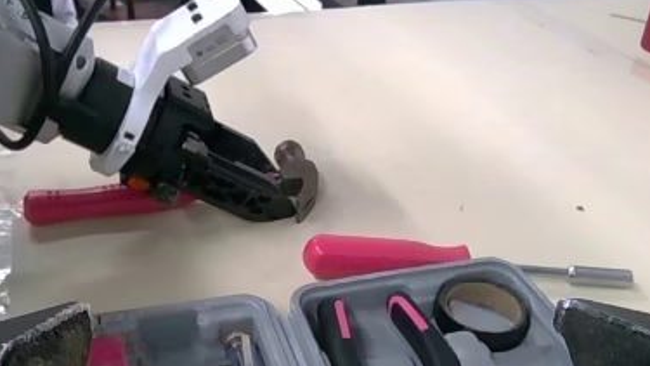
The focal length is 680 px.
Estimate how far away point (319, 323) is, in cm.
31.0
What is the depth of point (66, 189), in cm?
43.7
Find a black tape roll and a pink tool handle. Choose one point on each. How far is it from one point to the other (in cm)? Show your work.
Black tape roll: at (474, 290), depth ≈ 32.1 cm
Pink tool handle: at (331, 257), depth ≈ 34.5 cm
Difference in the image plane ≈ 6.7 cm
Depth difference = 34.5 − 32.1 = 2.4 cm
Distance = √(difference in the image plane² + depth difference²) = √(6.7² + 2.4²) = 7.1 cm
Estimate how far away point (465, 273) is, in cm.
32.8
